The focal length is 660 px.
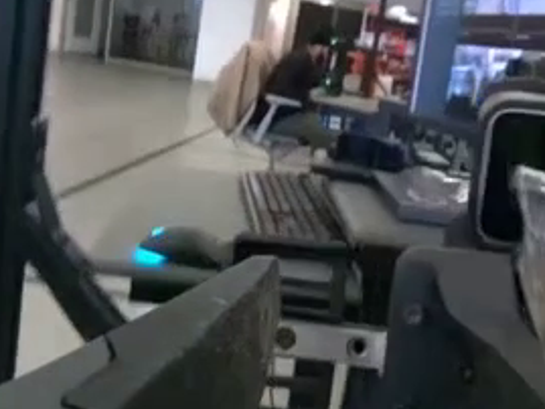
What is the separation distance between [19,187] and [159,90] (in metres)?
5.26

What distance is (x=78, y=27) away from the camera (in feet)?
17.82

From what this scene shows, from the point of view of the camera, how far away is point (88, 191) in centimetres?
411.4

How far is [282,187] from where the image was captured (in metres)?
1.23

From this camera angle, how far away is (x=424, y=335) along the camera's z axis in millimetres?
162

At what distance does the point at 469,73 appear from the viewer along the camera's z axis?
1.11m

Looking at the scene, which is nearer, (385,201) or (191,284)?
(191,284)

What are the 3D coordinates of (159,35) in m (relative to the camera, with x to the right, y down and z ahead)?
(-0.858, -1.334, 5.419)

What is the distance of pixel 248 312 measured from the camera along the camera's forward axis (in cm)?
9.5

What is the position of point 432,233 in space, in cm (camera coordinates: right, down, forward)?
(22.4, 4.1, 90.3)

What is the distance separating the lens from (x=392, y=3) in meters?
4.88

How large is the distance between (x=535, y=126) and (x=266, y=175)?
1124 millimetres

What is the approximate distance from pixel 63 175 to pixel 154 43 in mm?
1645

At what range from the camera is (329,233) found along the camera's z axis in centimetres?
97.6

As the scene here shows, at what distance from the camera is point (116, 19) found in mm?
5407

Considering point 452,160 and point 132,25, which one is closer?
point 452,160

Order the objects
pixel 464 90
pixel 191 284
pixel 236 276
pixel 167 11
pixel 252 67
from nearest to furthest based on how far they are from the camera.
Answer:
pixel 236 276, pixel 191 284, pixel 464 90, pixel 252 67, pixel 167 11

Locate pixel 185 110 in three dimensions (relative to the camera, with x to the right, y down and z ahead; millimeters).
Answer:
(-657, -753, 5463)

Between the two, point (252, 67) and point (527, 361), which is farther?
point (252, 67)

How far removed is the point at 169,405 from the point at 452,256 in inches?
4.23

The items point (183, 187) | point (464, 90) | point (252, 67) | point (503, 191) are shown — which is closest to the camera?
point (503, 191)

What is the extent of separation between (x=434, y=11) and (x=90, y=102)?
14.561ft

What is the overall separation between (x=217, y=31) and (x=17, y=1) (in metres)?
5.08
